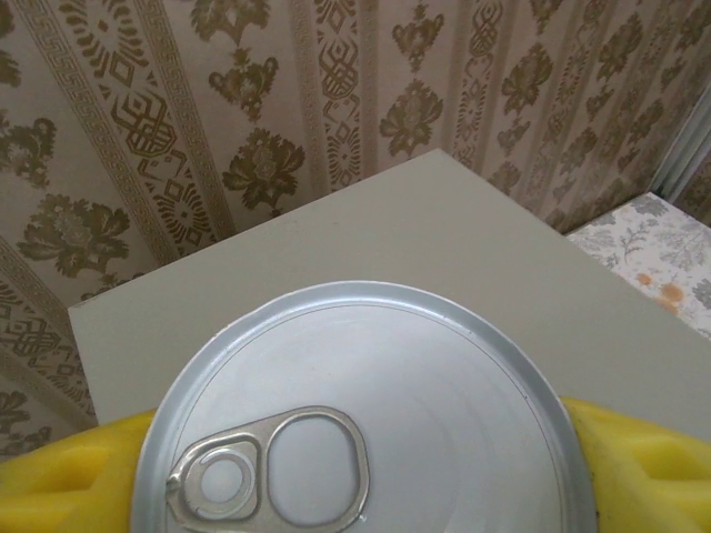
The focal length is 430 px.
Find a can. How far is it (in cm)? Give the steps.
Pixel: (357, 405)
Endpoints: (160, 406), (562, 406)
Size in the image = 562 - 160 = 402 px
True size ≈ 7.5 cm
Depth = focal length × true size / size in the image = 430 × 7.5 / 402 = 8.0 cm
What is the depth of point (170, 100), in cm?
27.3
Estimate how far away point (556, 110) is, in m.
0.49
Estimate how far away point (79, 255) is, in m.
0.31
